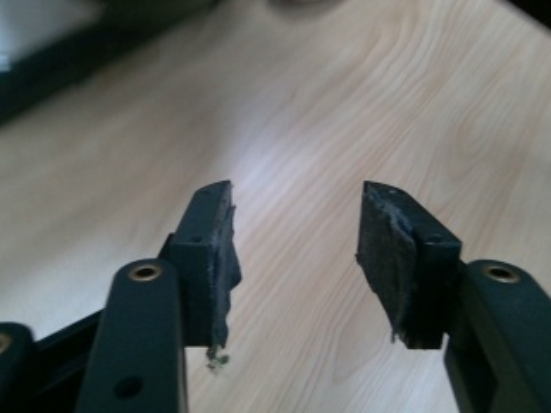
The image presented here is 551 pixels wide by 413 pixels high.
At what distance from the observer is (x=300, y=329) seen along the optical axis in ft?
0.65

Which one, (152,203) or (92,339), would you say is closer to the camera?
(92,339)

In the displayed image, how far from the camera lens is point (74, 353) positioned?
66 millimetres

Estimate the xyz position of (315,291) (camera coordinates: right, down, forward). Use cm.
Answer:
(2.3, 4.8, 21.2)

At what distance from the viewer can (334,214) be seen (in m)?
0.24

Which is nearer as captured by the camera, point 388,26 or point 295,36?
point 295,36

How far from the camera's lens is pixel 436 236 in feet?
0.26

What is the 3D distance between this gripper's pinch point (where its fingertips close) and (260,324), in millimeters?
103

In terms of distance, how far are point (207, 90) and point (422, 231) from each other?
8.32 inches

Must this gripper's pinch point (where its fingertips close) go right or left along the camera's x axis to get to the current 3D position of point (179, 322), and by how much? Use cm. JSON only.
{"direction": "left", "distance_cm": 2.1}

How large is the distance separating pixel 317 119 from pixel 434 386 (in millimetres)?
184

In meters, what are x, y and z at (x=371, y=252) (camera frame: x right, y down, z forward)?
(0.026, 0.013, 0.105)

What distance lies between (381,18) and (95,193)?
0.31 meters

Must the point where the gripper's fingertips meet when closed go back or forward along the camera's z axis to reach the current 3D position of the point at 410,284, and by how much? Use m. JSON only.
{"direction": "back", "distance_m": 0.032}

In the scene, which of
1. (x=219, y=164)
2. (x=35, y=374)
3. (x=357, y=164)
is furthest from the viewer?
(x=357, y=164)

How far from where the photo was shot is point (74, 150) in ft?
0.69

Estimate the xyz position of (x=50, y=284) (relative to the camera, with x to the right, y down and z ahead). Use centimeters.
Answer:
(-10.8, 3.8, 17.4)

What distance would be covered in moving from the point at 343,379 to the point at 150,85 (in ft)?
0.70

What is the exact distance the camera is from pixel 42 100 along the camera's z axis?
8.41 inches

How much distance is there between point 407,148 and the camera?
0.29 m

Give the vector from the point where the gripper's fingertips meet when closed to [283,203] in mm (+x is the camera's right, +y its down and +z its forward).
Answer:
(-1, -4, 121)

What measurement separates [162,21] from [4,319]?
0.21 meters

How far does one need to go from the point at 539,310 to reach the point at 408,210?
34mm

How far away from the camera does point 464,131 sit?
1.031 feet

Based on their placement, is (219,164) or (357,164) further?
(357,164)

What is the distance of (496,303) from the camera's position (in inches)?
2.57

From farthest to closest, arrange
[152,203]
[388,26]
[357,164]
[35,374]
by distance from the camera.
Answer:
[388,26]
[357,164]
[152,203]
[35,374]
